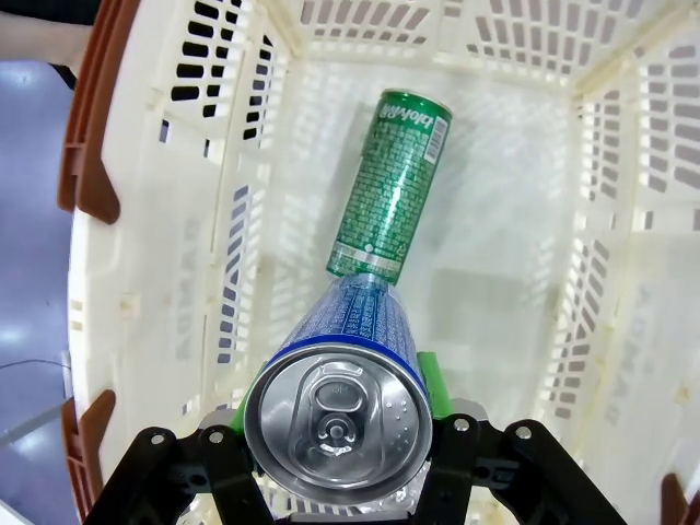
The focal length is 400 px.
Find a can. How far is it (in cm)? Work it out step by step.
Location: (405, 142)
Opposite edges: (357, 178), (424, 200)
Size in the image = √((424 − 357)² + (200 − 178)²) = 71 px
Actual size ≈ 4.6 cm
Depth = focal length × actual size ÷ size in the image = 400 × 4.6 ÷ 71 = 25.9 cm
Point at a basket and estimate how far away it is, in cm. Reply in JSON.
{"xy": [550, 281], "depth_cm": 27.8}
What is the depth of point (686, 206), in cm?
13.2
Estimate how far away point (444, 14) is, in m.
0.198
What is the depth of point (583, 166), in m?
0.252
